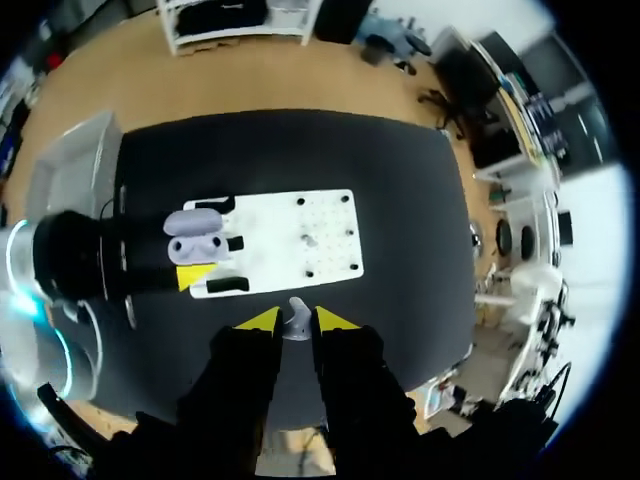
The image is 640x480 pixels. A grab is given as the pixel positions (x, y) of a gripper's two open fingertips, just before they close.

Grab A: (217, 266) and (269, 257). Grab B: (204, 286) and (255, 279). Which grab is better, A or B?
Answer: B

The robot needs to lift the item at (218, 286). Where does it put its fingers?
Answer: [[227, 270], [231, 296]]

